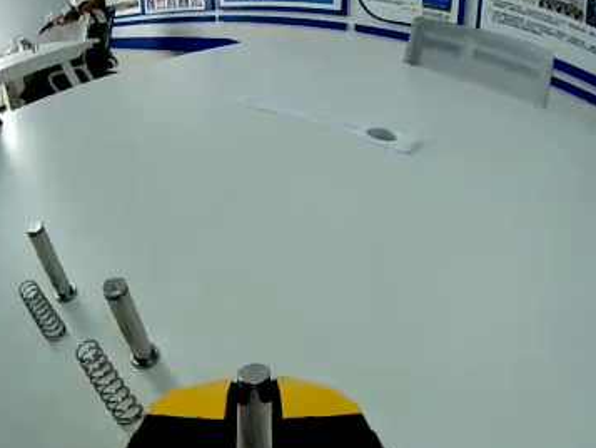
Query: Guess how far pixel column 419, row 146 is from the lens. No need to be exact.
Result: Its depth is about 0.42 m.
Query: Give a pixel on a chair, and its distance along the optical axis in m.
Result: column 476, row 54, 0.78 m
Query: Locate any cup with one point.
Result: I'd need a view that shows the cup, and this one doesn't.
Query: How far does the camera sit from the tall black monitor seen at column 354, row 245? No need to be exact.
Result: No tall black monitor in view, so I can't say.
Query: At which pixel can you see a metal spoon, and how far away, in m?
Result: I don't see the metal spoon anywhere in the frame.
